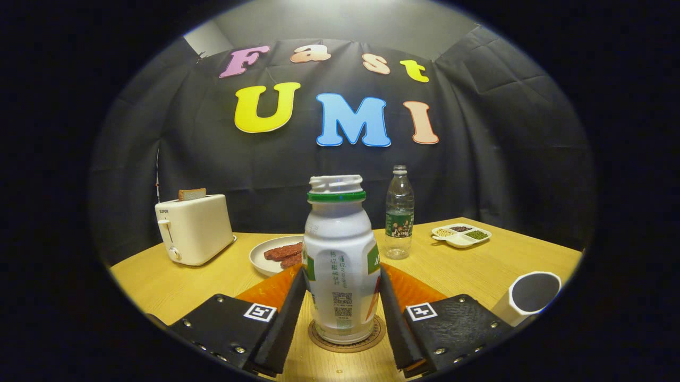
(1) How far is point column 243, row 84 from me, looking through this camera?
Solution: About 53.9 centimeters.
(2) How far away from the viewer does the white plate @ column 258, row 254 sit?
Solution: About 29.3 centimeters.
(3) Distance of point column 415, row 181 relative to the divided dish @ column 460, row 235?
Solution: About 41.8 centimeters.
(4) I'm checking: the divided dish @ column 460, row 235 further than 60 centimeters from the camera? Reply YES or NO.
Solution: NO.
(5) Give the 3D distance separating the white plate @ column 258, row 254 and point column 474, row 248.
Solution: About 47.3 centimeters.
